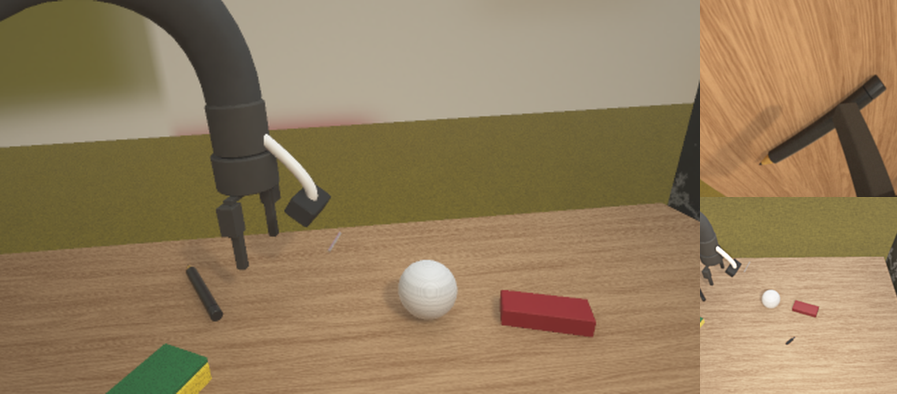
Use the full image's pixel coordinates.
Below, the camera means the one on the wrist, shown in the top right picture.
measured depth of the marker @ (824,123) ... 15.9 cm.
pixel (832,66) camera depth ... 13.5 cm.
camera depth of pixel (891,56) ... 14.0 cm.
nearer item, pixel (889,103) vs pixel (806,33) ... Pixel (806,33).
